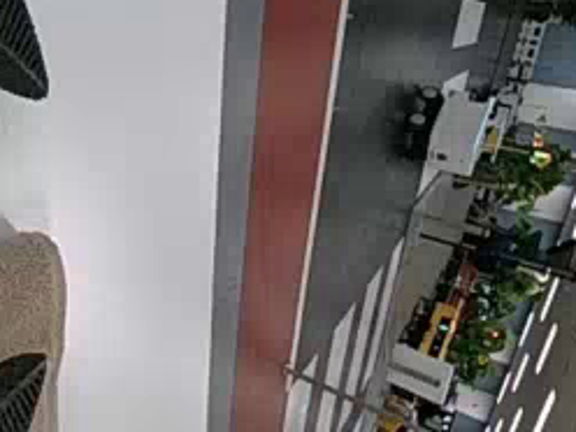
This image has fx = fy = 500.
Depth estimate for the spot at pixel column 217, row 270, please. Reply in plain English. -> About 2.27m from the camera.
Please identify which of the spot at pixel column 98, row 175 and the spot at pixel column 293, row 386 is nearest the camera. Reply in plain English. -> The closer one is the spot at pixel column 98, row 175.
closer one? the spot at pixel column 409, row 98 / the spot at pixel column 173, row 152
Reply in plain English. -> the spot at pixel column 173, row 152
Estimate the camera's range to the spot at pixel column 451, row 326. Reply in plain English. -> Roughly 9.12m from the viewpoint.
